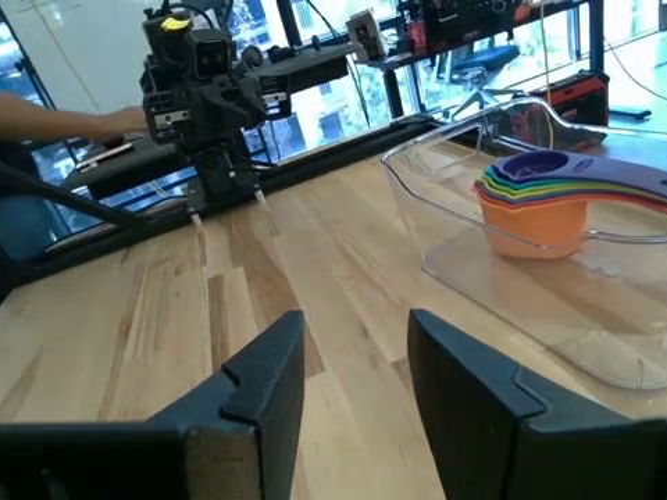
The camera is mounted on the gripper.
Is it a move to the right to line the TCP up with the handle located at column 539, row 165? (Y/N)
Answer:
Y
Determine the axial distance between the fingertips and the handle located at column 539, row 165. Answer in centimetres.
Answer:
26.9 centimetres
